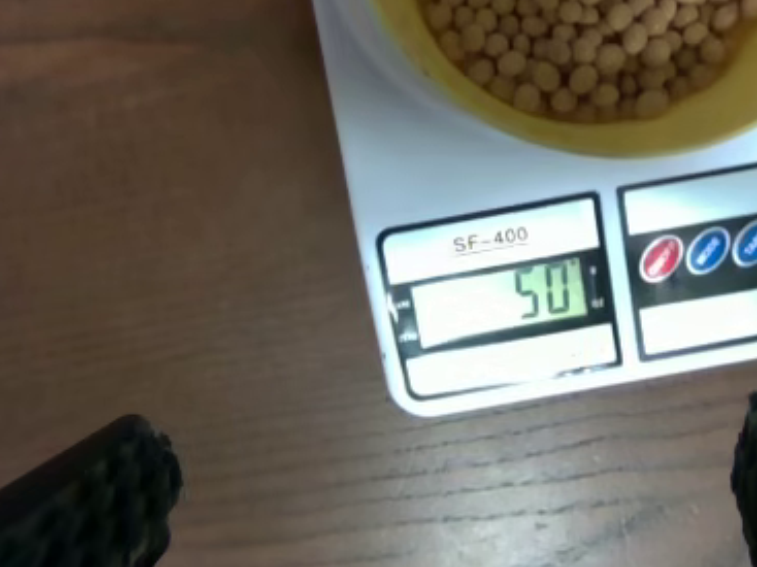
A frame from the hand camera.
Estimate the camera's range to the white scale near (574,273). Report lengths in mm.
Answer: 203 mm.
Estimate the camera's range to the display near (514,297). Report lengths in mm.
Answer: 204 mm.
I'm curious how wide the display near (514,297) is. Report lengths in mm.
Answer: 17 mm.
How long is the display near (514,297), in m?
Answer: 0.051 m.
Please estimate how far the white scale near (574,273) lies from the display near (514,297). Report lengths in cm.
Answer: 2.0 cm.
